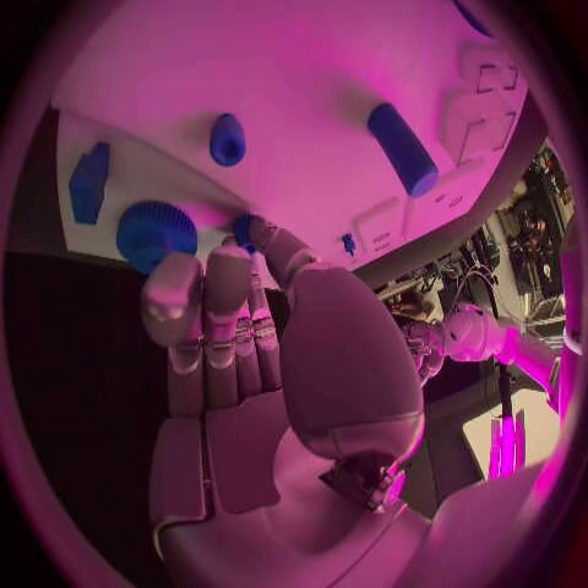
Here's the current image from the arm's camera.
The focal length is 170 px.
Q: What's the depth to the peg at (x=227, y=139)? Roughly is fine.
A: 4 cm
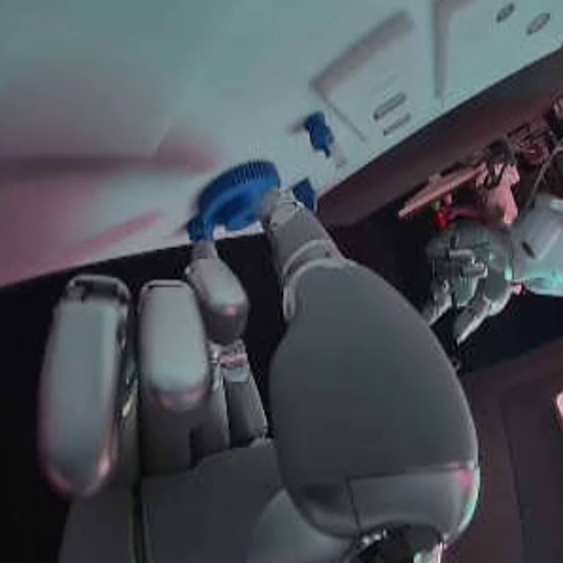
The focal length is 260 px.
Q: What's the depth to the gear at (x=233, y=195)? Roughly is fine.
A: 15 cm
